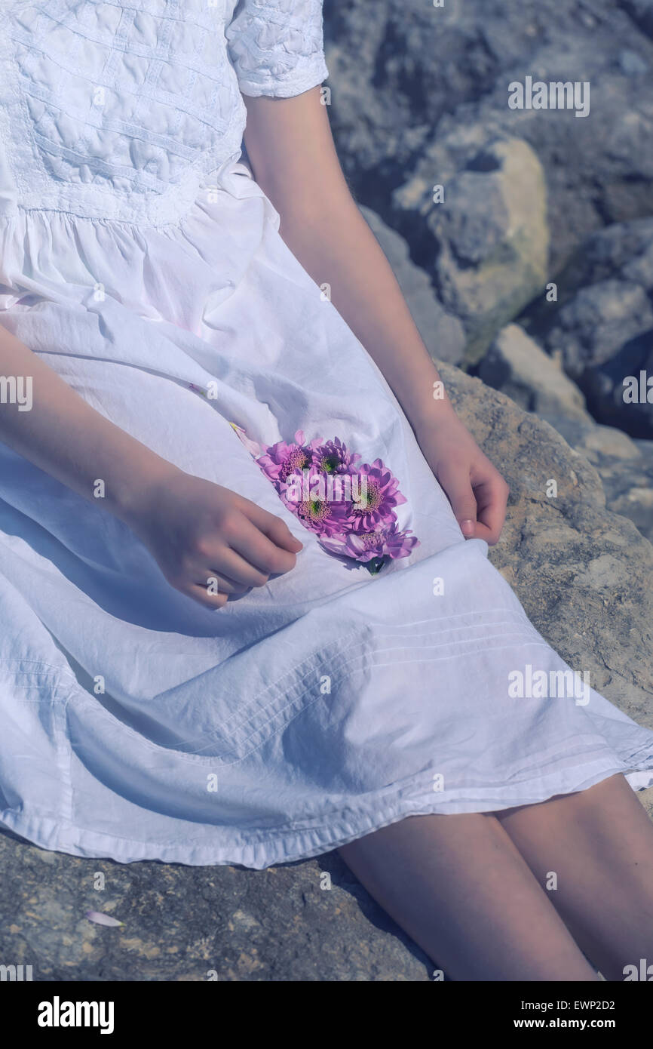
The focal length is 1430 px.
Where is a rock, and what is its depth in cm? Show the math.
Location: (479, 231)
Endpoints: (458, 134), (483, 352)
Size in the image = √((483 - 458)² + (352 - 134)²) = 219 px
Physical size ≈ 29.7 cm
Depth = focal length · physical size / size in the image = 1430 · 29.7 / 219 = 193.9 cm
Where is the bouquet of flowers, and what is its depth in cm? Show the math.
Location: (338, 496)
Endpoints: (233, 422), (409, 553)
Size in the image = √((409 - 233)² + (553 - 422)²) = 219 px
Physical size ≈ 13.1 cm
Depth = focal length · physical size / size in the image = 1430 · 13.1 / 219 = 85.5 cm
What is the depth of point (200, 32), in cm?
88.8
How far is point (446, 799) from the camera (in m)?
0.75
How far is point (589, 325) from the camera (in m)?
1.90
